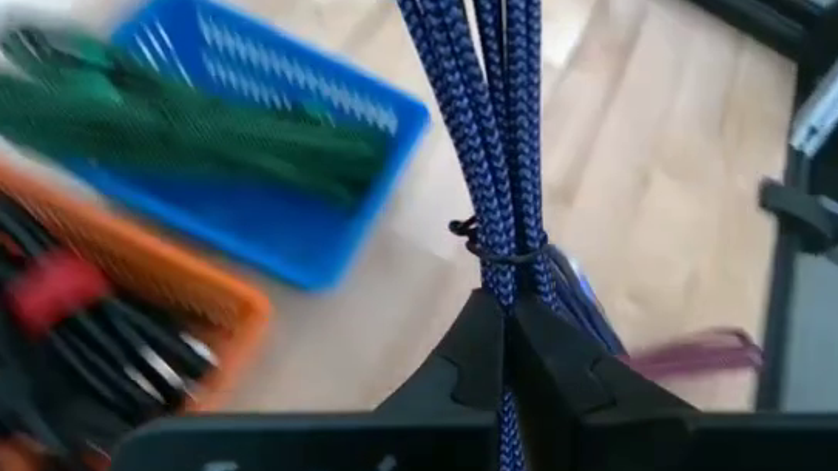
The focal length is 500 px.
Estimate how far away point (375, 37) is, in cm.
35.0
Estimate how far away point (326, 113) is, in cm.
27.7
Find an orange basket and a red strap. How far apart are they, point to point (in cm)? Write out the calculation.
Orange basket: pixel (150, 266), depth ≈ 20.7 cm
Red strap: pixel (60, 286), depth ≈ 19.4 cm
Difference in the image plane ≈ 2.8 cm
Depth difference = 20.7 - 19.4 = 1.3 cm
Total distance = √(difference in the image plane² + depth difference²) = √(2.8² + 1.3²) = 3.1 cm
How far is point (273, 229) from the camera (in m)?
0.271
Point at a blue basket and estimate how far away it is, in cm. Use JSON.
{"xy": [287, 232], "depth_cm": 27.3}
